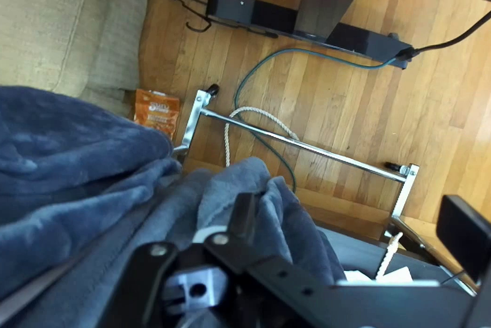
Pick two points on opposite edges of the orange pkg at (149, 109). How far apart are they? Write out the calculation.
Physical span ~ 14.4 cm
Edge pixels: (134, 104), (177, 119)
Span in pixels = sqrt((177 - 134)**2 + (119 - 104)**2) = 46 px
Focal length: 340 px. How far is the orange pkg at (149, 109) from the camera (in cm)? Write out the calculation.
Depth = focal length * physical span / span in pixels = 340 * 14.4 / 46 = 106.4 cm
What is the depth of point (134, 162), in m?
0.44
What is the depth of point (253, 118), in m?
1.16
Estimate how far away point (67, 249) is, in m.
0.25
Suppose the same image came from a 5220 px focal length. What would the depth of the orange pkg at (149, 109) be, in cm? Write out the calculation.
Depth = focal length * physical span / span in pixels = 5220 * 14.4 / 46 = 1634.1 cm
